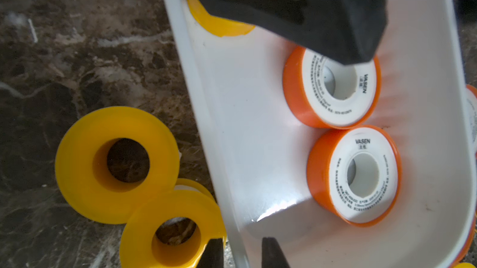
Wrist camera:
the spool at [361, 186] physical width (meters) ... 0.08
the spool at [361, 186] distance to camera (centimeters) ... 16
